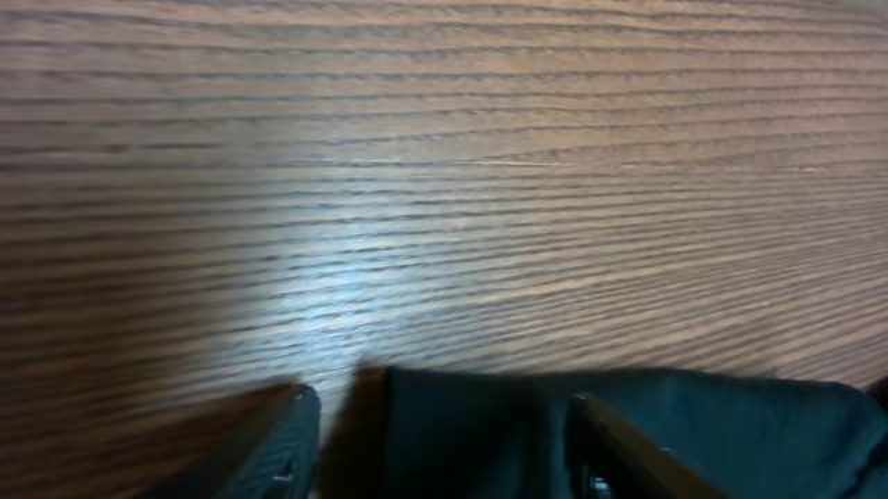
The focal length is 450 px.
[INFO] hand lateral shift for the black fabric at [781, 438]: right 12.3 cm
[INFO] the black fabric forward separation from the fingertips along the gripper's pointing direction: 4.5 cm
